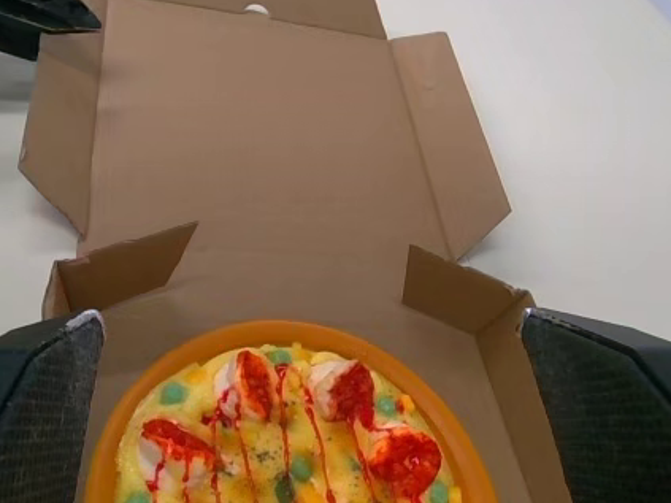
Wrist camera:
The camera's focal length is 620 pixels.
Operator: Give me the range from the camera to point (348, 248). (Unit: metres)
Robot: Approximately 0.35 metres.
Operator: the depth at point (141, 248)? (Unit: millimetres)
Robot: Approximately 273 millimetres.
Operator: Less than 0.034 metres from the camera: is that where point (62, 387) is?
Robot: No.
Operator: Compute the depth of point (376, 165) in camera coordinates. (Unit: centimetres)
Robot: Approximately 40 centimetres.
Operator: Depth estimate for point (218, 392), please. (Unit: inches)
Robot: Approximately 10 inches.
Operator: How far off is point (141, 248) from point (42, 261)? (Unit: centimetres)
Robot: Approximately 6 centimetres.
